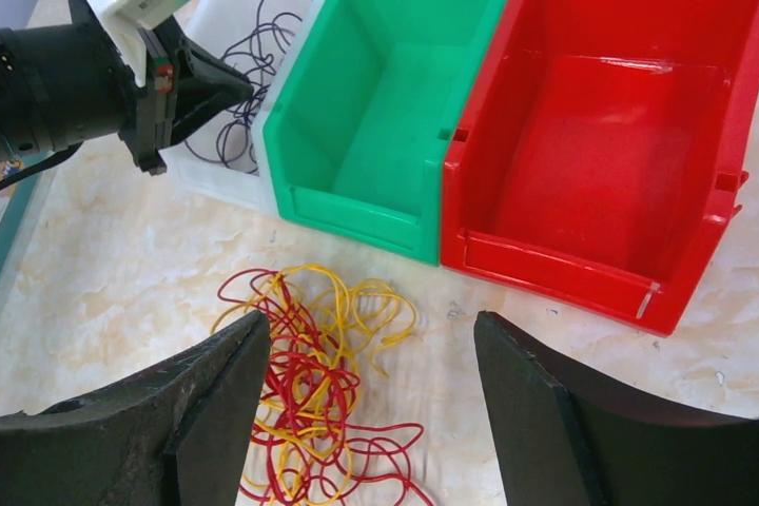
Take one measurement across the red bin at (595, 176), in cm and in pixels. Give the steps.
Actual size ≈ 12.4 cm
Edge pixels: (473, 87), (746, 175)
Apparent size = √((746 - 473)² + (175 - 87)²) = 287 px
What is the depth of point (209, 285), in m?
0.363
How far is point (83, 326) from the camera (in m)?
0.404
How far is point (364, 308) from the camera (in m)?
0.307
